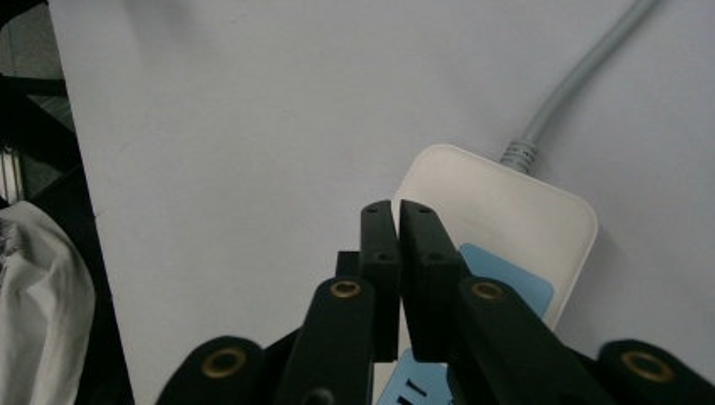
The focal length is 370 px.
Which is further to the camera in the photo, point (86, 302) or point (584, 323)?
point (86, 302)

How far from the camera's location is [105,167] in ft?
0.746

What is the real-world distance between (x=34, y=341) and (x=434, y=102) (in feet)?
1.109

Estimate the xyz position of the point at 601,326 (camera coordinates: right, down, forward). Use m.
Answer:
(0.094, 0.048, 0.140)

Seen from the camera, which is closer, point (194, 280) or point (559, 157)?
point (559, 157)

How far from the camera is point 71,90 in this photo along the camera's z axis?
0.257 m

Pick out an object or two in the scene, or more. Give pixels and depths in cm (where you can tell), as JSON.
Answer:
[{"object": "white power strip", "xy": [506, 220], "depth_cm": 13.3}, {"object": "grey cable", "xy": [582, 71]}]

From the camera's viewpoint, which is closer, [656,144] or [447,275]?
[447,275]

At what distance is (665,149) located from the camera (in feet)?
0.499

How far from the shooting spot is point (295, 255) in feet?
0.589

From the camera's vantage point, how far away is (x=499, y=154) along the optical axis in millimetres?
169

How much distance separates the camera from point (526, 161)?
149mm

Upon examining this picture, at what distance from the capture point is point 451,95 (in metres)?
0.184

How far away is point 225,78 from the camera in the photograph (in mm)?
225

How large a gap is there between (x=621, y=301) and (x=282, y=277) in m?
0.143

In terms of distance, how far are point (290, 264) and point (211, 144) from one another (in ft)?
0.292

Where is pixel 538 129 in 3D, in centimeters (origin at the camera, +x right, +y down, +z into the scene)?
(8.1, -3.2, 16.2)

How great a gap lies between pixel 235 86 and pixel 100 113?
3.96 inches
